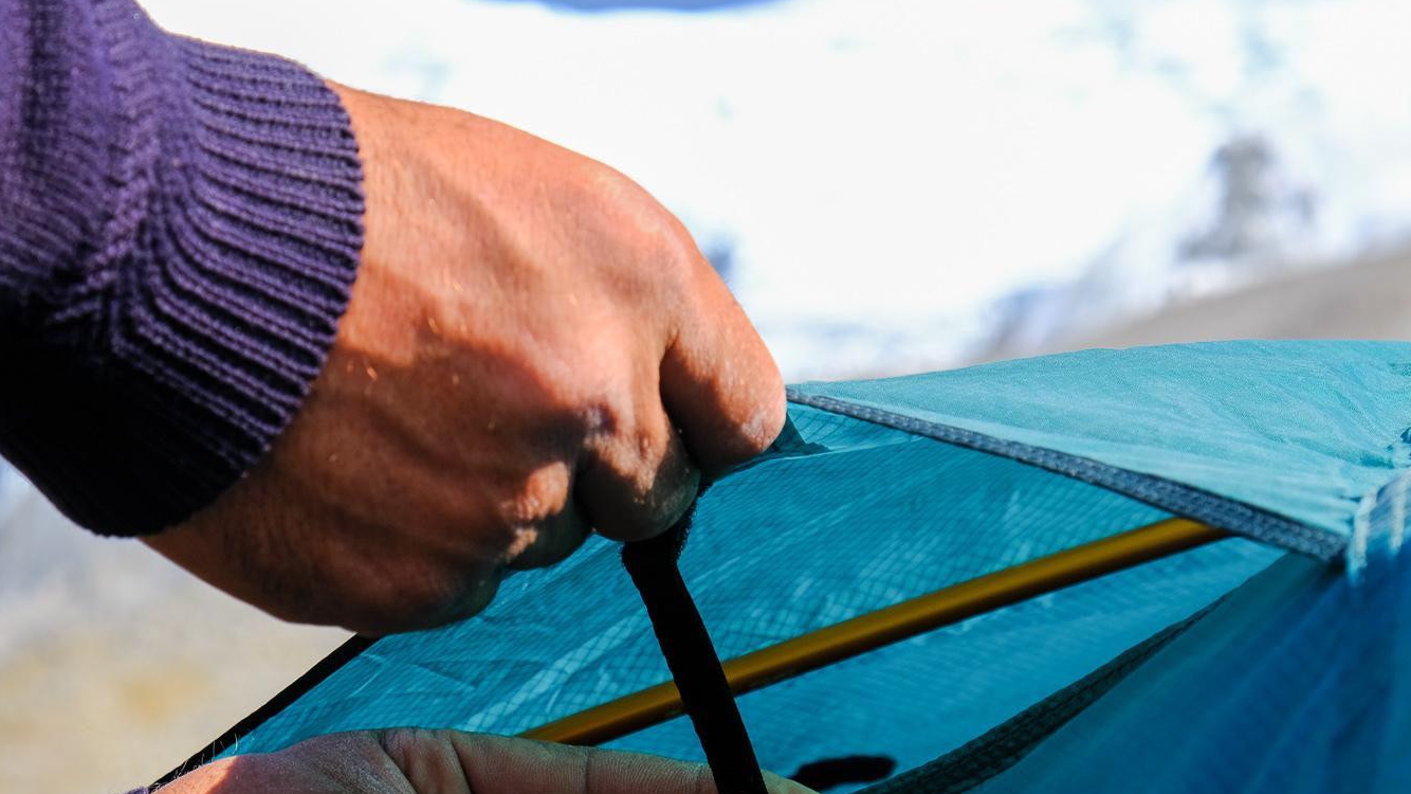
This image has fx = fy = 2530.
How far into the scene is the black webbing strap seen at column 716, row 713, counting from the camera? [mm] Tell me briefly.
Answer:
It's about 515 mm away.
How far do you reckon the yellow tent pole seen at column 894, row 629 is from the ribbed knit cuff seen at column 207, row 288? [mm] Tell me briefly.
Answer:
Around 198 mm, point to point.
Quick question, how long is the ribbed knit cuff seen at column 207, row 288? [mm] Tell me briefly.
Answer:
around 84 mm
